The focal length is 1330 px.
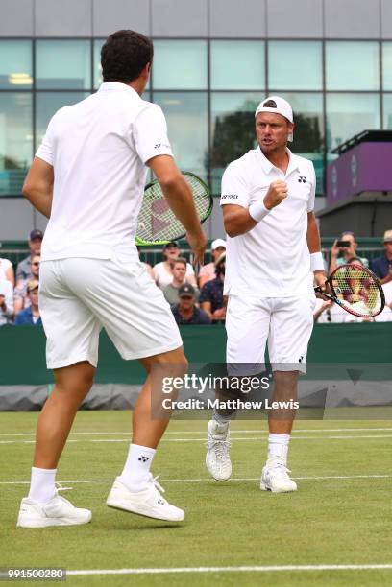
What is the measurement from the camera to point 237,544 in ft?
18.4

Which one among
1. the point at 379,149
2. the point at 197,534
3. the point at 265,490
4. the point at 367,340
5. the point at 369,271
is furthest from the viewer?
the point at 379,149

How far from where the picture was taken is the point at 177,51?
31.2 metres

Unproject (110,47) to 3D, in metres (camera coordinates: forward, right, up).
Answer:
(6.18, -0.40, 1.15)

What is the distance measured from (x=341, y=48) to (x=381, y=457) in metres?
23.2

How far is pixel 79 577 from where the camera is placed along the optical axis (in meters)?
4.85

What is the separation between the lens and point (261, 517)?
21.2 feet

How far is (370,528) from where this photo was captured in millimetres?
6008

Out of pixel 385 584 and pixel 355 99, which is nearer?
pixel 385 584

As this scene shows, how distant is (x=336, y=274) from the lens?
943cm

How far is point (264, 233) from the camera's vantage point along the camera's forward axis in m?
7.85

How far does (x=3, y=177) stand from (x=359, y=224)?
857cm

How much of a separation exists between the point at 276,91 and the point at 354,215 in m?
4.51

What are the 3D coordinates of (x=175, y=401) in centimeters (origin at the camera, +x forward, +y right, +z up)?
(616, -10, -50)

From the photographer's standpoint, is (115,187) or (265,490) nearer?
(115,187)

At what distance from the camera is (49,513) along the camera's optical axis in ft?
20.2

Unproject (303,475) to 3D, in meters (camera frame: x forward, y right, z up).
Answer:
(8.45, 0.68, -1.16)

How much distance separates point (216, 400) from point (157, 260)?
36.1 ft

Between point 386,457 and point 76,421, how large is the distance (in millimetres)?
4870

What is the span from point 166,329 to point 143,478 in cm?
69

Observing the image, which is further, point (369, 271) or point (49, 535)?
point (369, 271)

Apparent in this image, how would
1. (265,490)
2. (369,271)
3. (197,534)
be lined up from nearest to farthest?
(197,534) → (265,490) → (369,271)

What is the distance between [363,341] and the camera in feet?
49.3
